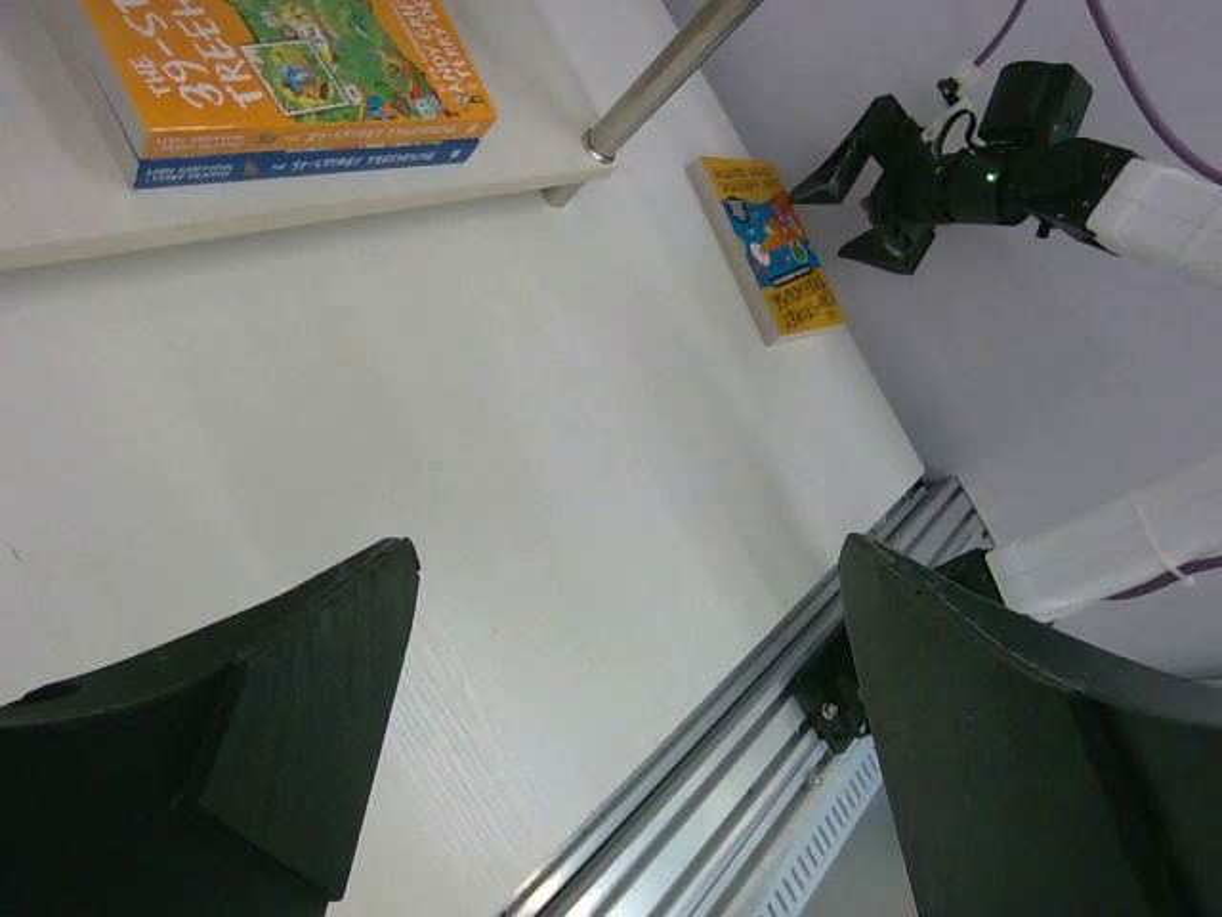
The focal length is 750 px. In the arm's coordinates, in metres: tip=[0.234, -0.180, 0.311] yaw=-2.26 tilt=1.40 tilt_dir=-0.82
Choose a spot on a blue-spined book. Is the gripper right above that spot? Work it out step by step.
Blue-spined book: at (239, 167)
Where the gripper would land: (276, 727)
Offset right in the picture: about -0.090 m
Offset up in the picture: about 0.246 m
Picture right, in the arm's axes = (cos(yaw), sin(yaw)) = (cos(-2.26), sin(-2.26)) = (-0.636, -0.772)
Picture up, in the arm's axes = (-sin(yaw), cos(yaw)) = (0.772, -0.636)
Move = offset right * picture right + offset up * picture up = -0.090 * (-0.636, -0.772) + 0.246 * (0.772, -0.636) = (0.247, -0.087) m
New position = tip + move = (0.234, -0.180) + (0.247, -0.087) = (0.481, -0.267) m
Length of the move = sqrt(0.247^2 + (-0.087)^2) = 0.262 m
Lined up (within 0.02 m)? 0.262 >= 0.02, so no
